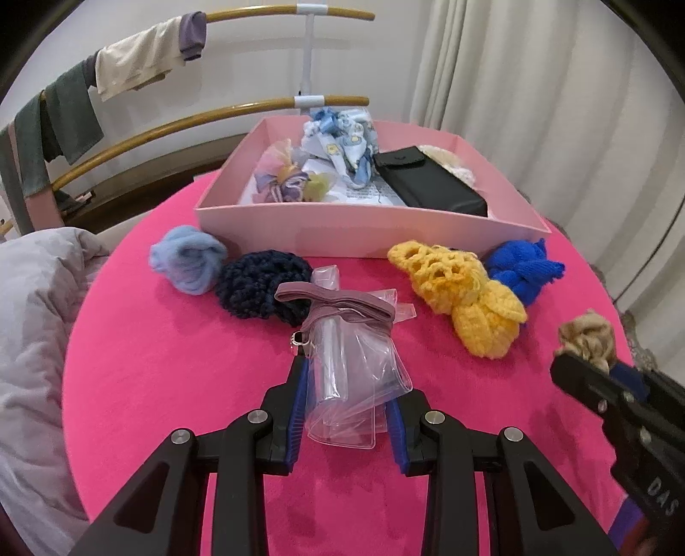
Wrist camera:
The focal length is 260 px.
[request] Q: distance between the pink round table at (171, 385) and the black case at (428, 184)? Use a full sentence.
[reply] distance from the pink round table at (171, 385) to the black case at (428, 184) is roughly 10.0 in
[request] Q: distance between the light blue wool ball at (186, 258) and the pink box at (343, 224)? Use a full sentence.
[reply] distance from the light blue wool ball at (186, 258) to the pink box at (343, 224) is roughly 4.2 in
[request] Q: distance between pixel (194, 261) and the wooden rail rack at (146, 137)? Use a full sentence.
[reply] distance from pixel (194, 261) to the wooden rail rack at (146, 137) is roughly 42.6 in
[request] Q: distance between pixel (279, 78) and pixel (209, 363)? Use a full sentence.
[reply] distance from pixel (279, 78) to pixel (209, 363) is roughly 59.7 in
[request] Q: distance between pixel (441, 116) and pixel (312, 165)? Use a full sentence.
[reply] distance from pixel (441, 116) to pixel (312, 165) is roughly 52.4 in
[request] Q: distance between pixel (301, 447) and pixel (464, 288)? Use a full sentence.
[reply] distance from pixel (301, 447) to pixel (464, 288) is roughly 4.9 in
